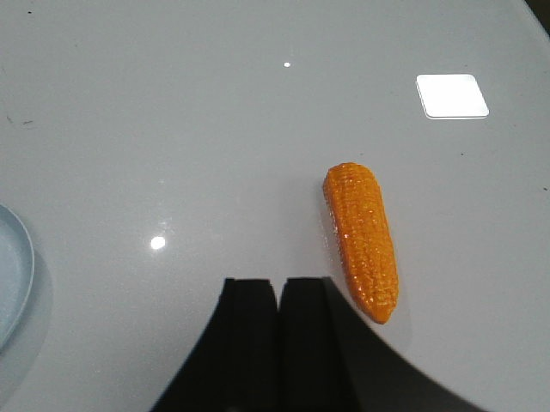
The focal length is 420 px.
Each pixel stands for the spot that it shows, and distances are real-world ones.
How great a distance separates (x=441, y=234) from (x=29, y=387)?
34.1cm

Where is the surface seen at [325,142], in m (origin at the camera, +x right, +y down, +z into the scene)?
(0.055, -0.056, 0.436)

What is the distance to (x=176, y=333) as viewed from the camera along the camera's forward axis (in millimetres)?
320

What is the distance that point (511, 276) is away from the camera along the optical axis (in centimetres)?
34.8

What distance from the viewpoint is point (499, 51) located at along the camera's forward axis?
0.53 meters

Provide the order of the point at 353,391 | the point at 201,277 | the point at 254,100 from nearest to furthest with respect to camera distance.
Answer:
1. the point at 353,391
2. the point at 201,277
3. the point at 254,100

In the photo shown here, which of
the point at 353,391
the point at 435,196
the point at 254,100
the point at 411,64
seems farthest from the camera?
the point at 411,64

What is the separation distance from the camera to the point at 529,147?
43.1 centimetres

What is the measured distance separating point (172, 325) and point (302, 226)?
13.6 centimetres

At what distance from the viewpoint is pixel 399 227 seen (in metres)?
0.38

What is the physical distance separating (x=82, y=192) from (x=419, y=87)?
376 millimetres

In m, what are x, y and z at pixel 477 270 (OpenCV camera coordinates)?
(0.169, 0.062, 0.351)

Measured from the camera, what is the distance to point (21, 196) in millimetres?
396

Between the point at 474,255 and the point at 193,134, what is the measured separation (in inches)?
11.39

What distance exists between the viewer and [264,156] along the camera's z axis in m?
0.42

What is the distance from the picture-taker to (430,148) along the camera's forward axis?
430mm

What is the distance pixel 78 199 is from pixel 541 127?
47.1 centimetres

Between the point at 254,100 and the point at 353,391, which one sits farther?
the point at 254,100

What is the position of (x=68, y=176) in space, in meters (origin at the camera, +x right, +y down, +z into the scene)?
(-0.196, -0.019, 0.409)

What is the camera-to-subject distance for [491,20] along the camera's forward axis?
1.856ft

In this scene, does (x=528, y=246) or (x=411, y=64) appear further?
(x=411, y=64)

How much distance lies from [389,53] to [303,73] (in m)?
0.11

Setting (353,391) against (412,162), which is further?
(412,162)
